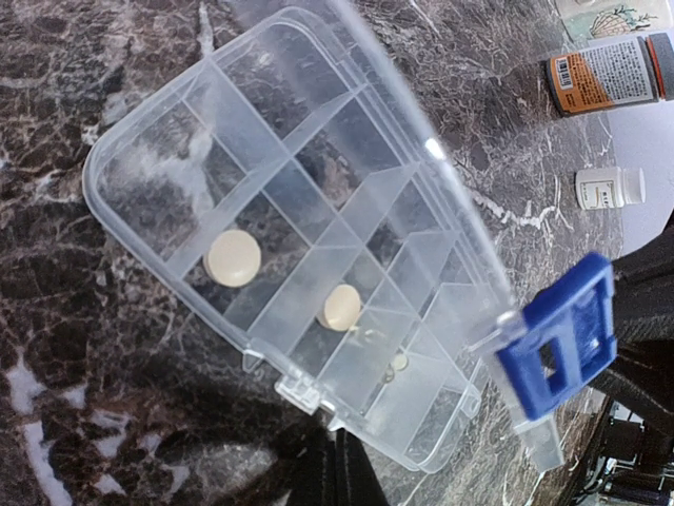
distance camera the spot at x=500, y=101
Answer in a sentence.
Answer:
Looking through the camera, the spot at x=500, y=101 is about 6.5 in away.
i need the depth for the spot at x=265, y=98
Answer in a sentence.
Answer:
In this image, the depth of the spot at x=265, y=98 is roughly 3.4 in.
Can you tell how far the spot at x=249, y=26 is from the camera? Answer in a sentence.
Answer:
From where the picture was taken, the spot at x=249, y=26 is about 3.2 in away.
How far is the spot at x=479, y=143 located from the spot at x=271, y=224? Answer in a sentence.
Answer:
The vector from the spot at x=479, y=143 to the spot at x=271, y=224 has a length of 4.4 in.
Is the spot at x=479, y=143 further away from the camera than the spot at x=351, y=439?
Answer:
yep
